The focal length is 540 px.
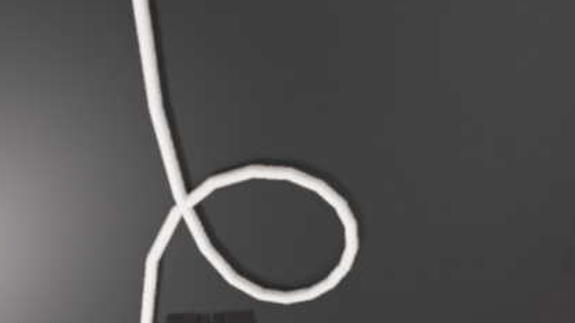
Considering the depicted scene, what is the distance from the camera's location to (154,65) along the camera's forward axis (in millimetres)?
206

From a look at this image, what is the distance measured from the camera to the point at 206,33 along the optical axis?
8.16 inches

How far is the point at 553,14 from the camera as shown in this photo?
0.219 meters

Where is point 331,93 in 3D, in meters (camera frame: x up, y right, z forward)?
(0.027, 0.017, 0.222)

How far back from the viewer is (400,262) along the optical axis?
261 millimetres

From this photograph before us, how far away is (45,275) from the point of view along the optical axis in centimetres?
24.4

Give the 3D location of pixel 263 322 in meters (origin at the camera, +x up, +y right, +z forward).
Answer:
(-0.081, -0.012, 0.269)

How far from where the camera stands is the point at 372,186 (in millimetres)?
242

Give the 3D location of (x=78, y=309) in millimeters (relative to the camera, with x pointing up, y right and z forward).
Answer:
(-72, -101, 255)

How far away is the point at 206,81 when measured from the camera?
0.704 feet

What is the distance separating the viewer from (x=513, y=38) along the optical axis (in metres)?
0.221

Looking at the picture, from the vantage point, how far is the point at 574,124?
0.239 metres
